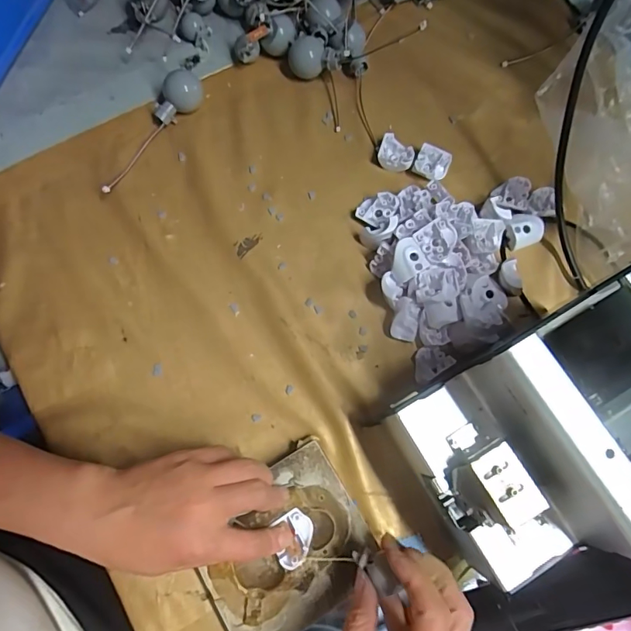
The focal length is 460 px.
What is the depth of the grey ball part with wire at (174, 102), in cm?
42.1
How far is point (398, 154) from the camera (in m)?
0.426
